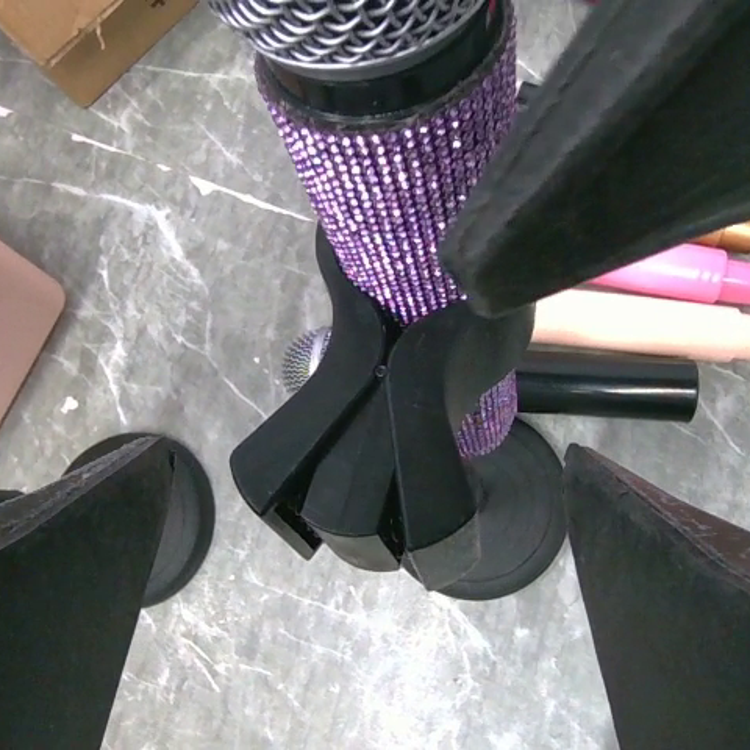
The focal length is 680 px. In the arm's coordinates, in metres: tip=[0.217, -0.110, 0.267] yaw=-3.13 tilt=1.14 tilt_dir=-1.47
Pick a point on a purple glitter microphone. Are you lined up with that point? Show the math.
Purple glitter microphone: pixel (383, 71)
Spot straight below the gripper: (366, 458)
Offset right in the picture: about 0.019 m
Offset up in the picture: about 0.042 m
Picture right, in the arm's axes = (cos(yaw), sin(yaw)) = (cos(-3.13), sin(-3.13)) = (-1.000, -0.012)
Picture up, in the arm's axes = (-sin(yaw), cos(yaw)) = (0.012, -1.000)
Move = offset right * picture right + offset up * picture up = 0.019 * (-1.000, -0.012) + 0.042 * (0.012, -1.000) = (-0.018, -0.042) m
Target = tip + move = (0.217, -0.110) + (-0.018, -0.042) = (0.199, -0.152) m
Distance to move = sqrt((-0.018)^2 + (-0.042)^2) = 0.046 m
Lined up (within 0.02 m)? 0.046 >= 0.02, so no
